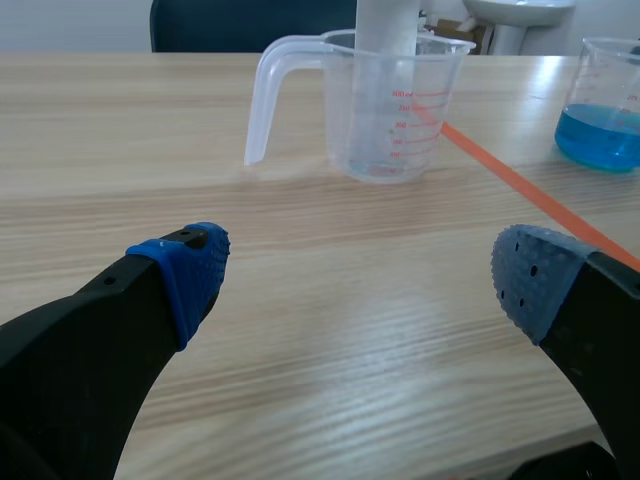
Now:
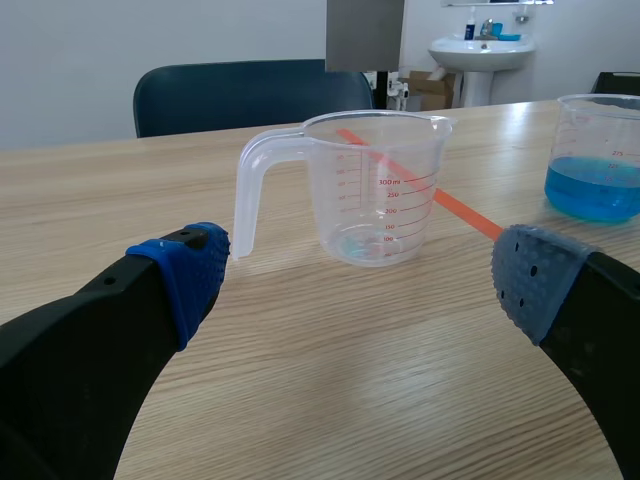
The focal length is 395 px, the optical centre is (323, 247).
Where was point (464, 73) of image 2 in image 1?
[495, 26]
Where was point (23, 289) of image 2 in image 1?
[44, 173]
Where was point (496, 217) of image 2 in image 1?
[503, 156]
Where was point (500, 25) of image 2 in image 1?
out of view
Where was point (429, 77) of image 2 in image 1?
[458, 27]
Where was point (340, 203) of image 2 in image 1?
[352, 115]
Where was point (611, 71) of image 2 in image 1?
out of view
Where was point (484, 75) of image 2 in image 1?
[516, 30]
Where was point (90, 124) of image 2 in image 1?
[103, 40]
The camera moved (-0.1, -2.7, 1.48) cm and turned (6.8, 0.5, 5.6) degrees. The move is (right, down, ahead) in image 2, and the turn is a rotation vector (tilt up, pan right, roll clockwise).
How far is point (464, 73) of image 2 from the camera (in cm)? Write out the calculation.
Match in image 1: (495, 26)
Lens distortion: small
With the camera's turn undone = (495, 26) rotated by (-6.8, -0.5, -5.6) degrees = (462, 70)
Parallax in y = 70 - 73 = -3 px, too small to triangulate
Depth by eye ≈ 220.1 cm
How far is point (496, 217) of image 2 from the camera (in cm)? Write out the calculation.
Match in image 1: (503, 156)
Lens distortion: small
With the camera's turn undone = (503, 156) rotated by (-6.8, -0.5, -5.6) degrees = (488, 188)
Parallax in y = 188 - 217 = -29 px
Pixels from centre = 188 - 247 = -59 px
Depth = (focal length · move down - pixels from centre · move ahead) / parallax = (395 · (-2.7) - (-59) · 1.48) / (-29) = (-1066.5 - (-87.32)) / (-29) = -979.18 / (-29) = 33.8 cm
